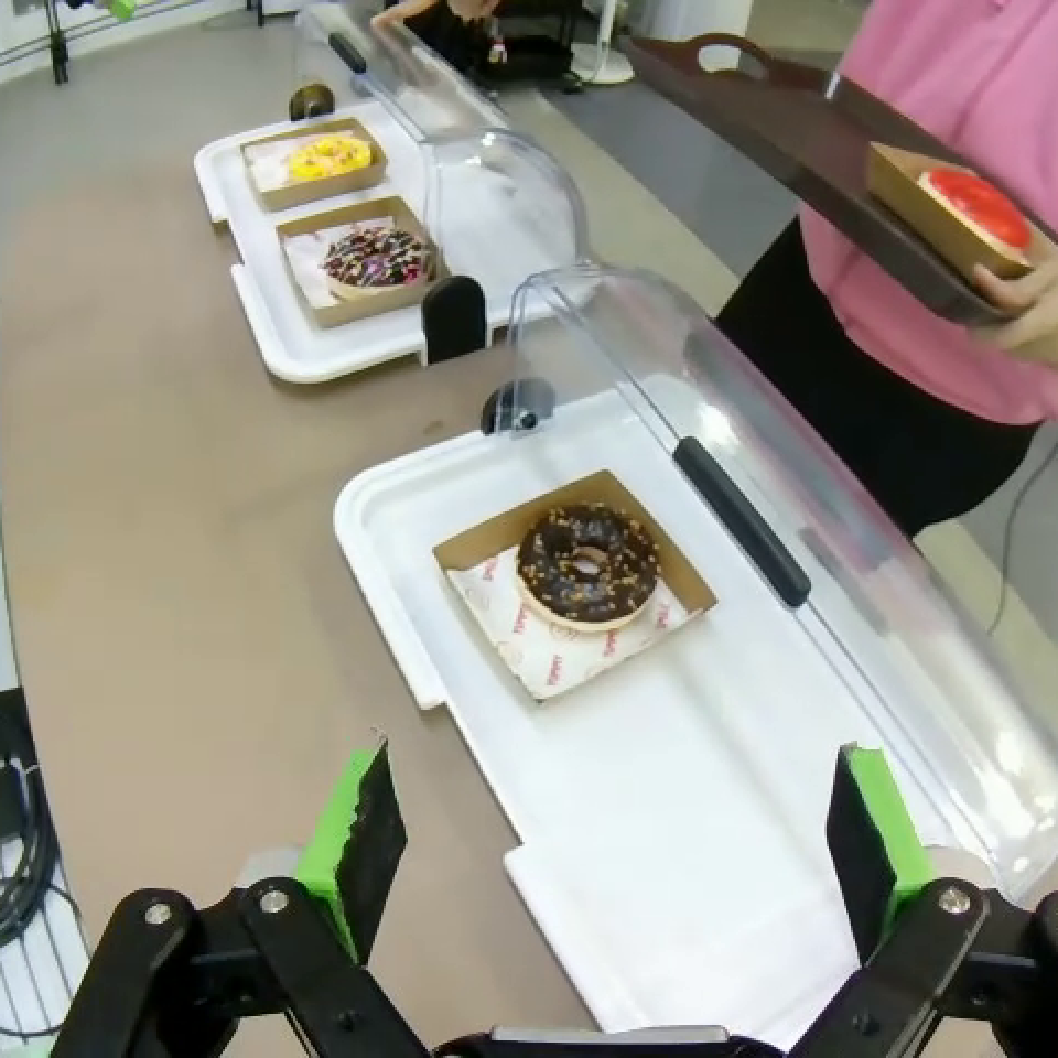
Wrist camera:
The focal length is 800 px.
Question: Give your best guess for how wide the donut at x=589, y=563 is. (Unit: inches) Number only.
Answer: 3.6

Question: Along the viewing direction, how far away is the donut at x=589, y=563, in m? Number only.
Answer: 0.527

